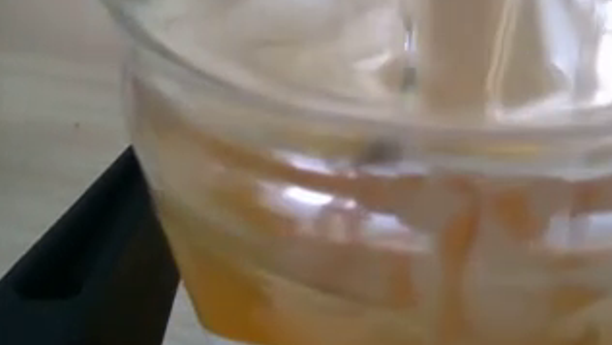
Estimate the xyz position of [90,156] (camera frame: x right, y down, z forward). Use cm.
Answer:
(-10.0, -0.8, 32.5)

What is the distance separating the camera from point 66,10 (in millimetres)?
458

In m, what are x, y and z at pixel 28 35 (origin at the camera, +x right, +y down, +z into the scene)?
(-0.171, -0.087, 0.435)

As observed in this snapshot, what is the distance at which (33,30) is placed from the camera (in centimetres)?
44.2

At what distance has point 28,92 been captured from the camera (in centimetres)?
37.9

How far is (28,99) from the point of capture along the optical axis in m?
0.373

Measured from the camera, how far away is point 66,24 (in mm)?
442

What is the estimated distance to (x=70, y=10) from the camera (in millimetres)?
458

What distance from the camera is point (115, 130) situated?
34.0 centimetres

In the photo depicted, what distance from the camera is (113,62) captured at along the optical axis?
397mm
